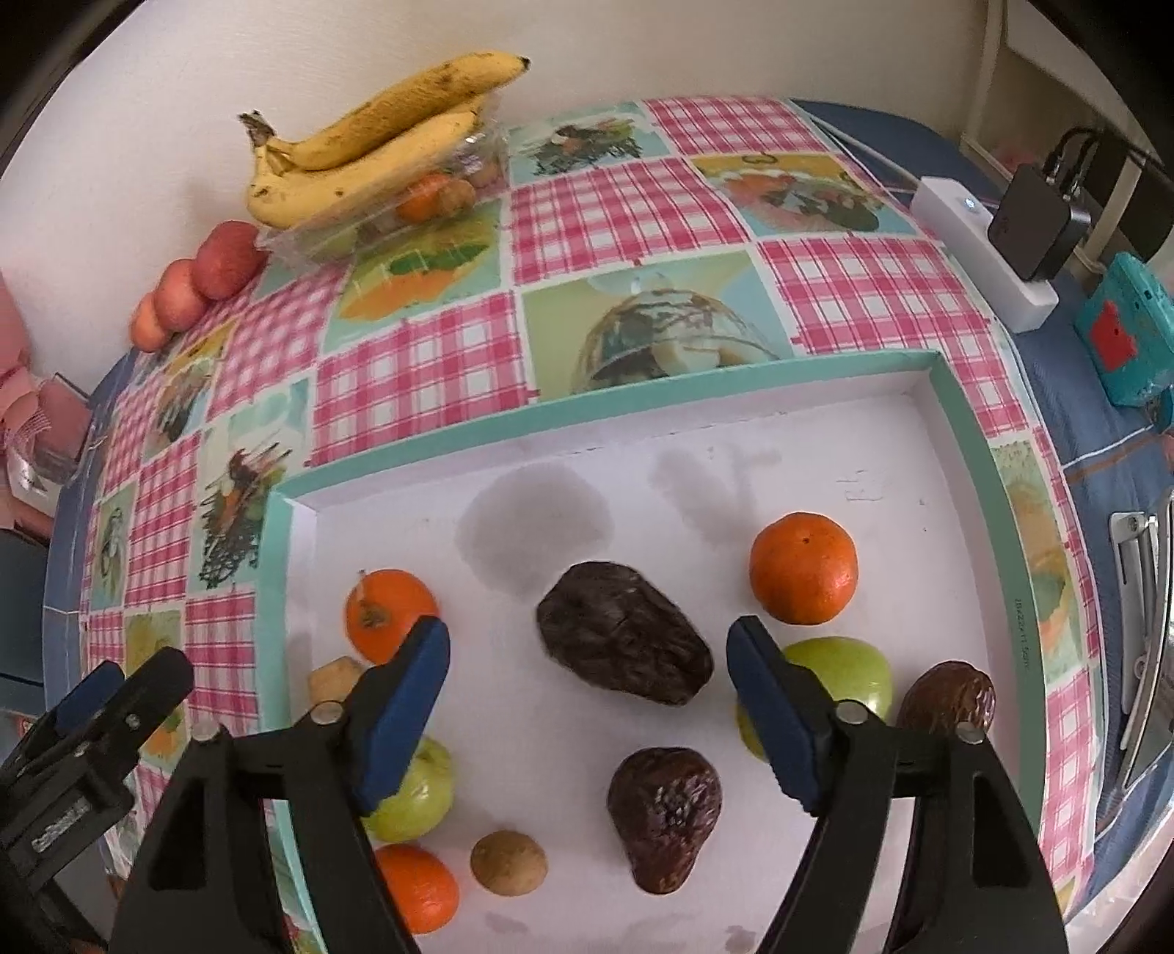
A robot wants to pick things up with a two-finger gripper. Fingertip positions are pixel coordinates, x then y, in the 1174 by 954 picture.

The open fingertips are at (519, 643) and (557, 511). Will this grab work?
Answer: No

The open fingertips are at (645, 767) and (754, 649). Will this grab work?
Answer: No

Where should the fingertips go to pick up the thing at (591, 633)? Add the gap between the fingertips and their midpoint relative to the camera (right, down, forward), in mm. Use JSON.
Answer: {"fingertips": [[572, 708], [685, 572]], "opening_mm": 59, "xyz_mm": [14, 44, 141]}

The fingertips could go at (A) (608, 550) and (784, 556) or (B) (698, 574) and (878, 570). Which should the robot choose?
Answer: B

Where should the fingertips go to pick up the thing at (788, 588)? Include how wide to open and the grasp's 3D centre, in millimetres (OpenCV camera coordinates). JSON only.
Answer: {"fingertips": [[749, 505], [835, 649]], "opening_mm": 58, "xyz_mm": [70, 24, 138]}

